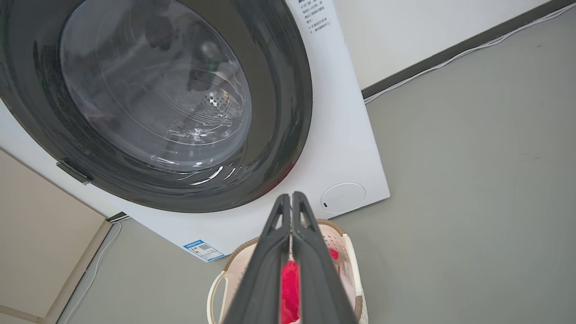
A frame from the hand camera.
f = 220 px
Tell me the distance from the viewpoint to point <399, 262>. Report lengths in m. about 0.49 m
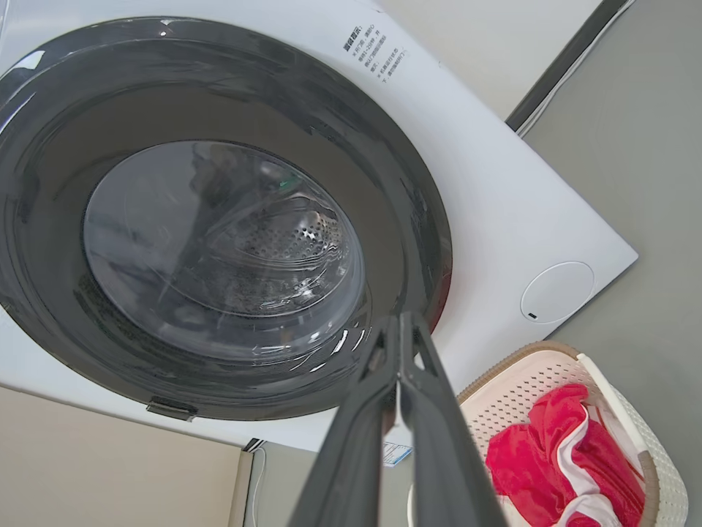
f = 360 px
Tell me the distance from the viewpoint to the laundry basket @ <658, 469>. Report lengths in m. about 0.25 m
